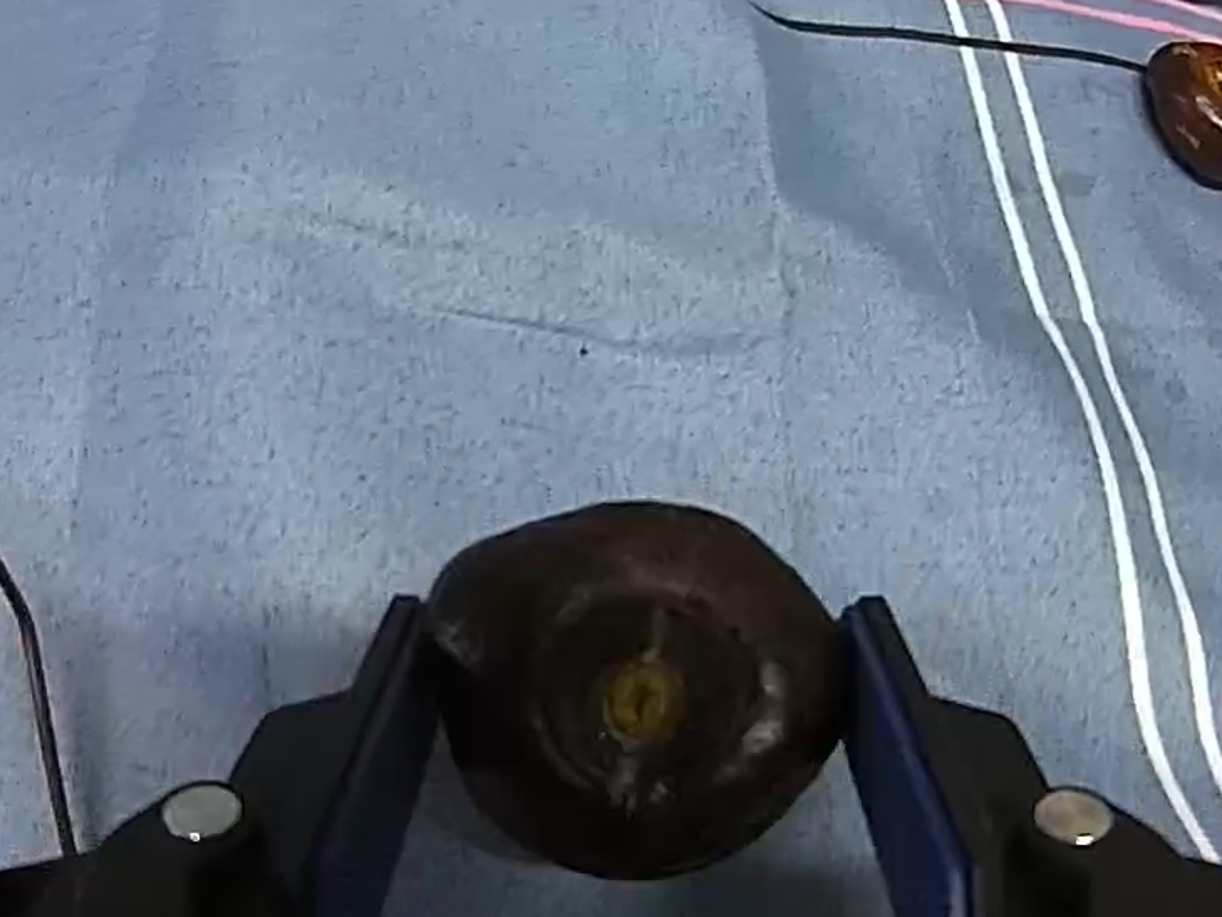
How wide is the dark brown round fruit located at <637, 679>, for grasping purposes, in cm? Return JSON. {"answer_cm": 4.4}
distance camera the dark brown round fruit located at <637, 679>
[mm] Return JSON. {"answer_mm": 105}
